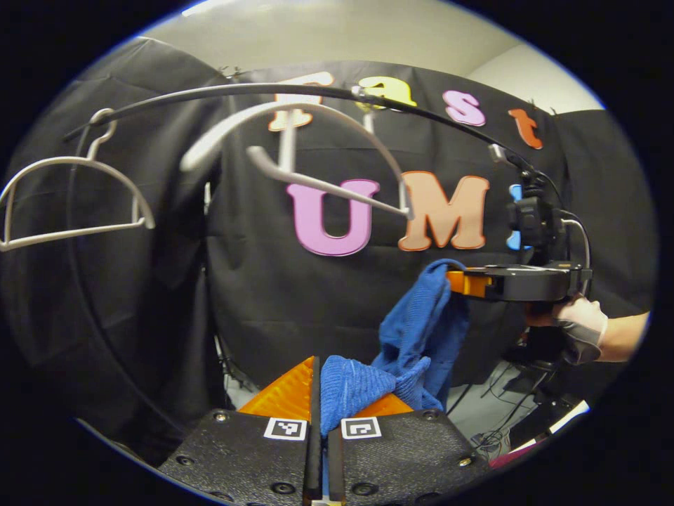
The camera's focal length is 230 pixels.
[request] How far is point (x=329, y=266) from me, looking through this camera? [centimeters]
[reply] 71.4 centimeters.
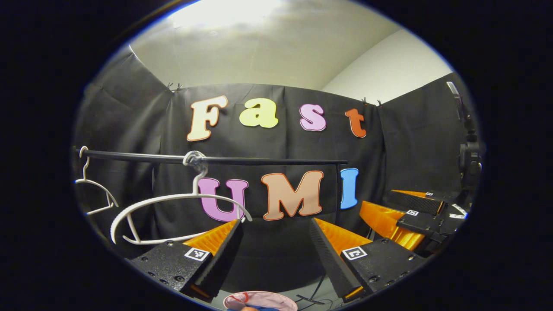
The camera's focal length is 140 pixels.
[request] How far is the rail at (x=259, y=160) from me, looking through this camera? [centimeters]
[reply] 27.6 centimeters.
